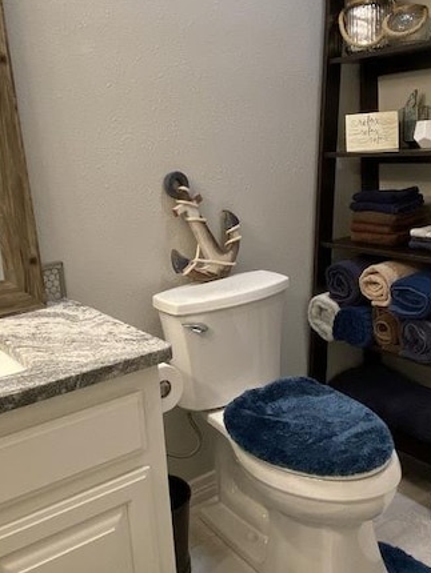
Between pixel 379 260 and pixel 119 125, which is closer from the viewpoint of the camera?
pixel 119 125

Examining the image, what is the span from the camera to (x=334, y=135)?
2187 mm

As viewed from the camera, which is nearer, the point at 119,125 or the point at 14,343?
the point at 14,343

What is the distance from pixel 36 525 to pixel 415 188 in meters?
1.56

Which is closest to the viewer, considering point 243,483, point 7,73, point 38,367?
point 38,367

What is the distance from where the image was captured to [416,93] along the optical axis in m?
2.01

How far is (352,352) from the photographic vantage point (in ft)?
8.03

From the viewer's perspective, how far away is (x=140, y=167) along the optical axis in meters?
1.81

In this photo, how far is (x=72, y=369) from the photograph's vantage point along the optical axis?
120cm

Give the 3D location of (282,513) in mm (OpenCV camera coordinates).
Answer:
(176, 593, 1646)

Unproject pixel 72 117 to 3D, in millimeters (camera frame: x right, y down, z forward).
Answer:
(-394, -469, 1675)

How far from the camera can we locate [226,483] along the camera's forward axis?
1.96 m

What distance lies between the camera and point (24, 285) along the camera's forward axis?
1629 millimetres

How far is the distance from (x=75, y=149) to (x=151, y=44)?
0.39 meters

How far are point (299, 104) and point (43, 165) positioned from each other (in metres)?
0.95

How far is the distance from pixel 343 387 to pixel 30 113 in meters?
1.47

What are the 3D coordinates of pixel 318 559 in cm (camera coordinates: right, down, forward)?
(26, 69, 160)

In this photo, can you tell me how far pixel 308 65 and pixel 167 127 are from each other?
621 millimetres

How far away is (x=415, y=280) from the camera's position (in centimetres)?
186

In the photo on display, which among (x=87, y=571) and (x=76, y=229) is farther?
(x=76, y=229)

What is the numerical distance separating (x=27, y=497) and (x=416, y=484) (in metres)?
1.42

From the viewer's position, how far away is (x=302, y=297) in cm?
228

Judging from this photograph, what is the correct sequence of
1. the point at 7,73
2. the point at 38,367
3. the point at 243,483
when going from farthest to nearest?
1. the point at 243,483
2. the point at 7,73
3. the point at 38,367
